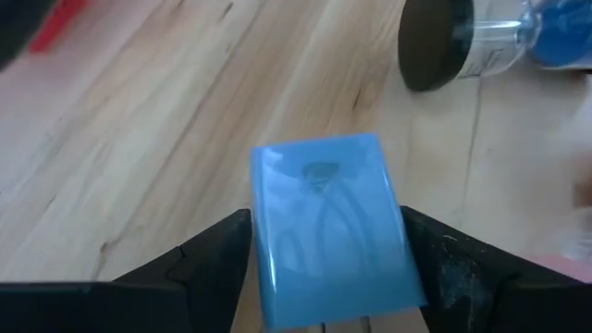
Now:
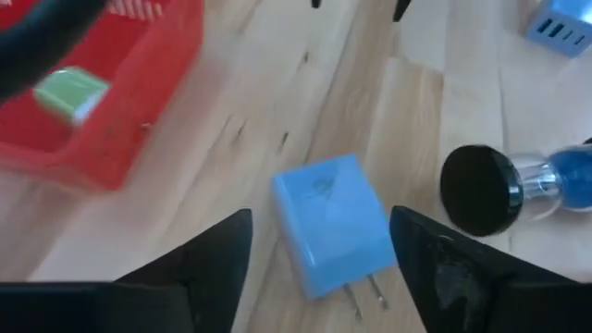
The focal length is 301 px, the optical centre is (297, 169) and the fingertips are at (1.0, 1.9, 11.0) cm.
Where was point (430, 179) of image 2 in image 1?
[390, 46]
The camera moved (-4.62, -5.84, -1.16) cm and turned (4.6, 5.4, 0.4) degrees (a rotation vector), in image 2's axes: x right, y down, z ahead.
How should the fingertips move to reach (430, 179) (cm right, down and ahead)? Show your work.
In image 1: (390, 46)
Lens distortion: small
Corrected for the turn = (390, 46) rotated by (-4.6, -5.4, -0.4) degrees = (357, 75)
Parallax in y = 75 - 179 = -104 px
Pixels from centre = 75 - 169 = -94 px
Depth = (focal length * move down - pixels from centre * move ahead) / parallax = (301 * (-5.84) - (-94) * (-1.16)) / (-104) = (-1757.84 - 109.04) / (-104) = -1866.88 / (-104) = 18.0 cm
Right of the camera = (x - centre x) * depth / focal length = (430 - 297) * 18.0 / 301 = 8.0 cm
Down from the camera = (y - centre y) * depth / focal length = (179 - 169) * 18.0 / 301 = 0.6 cm
Offset = (right, down, depth) - fingertips = (8.0, 0.6, 18.0) - (1.0, 1.9, 11.0) = (7.0, -1.3, 7.0) cm
Is that point where the fingertips would close? no
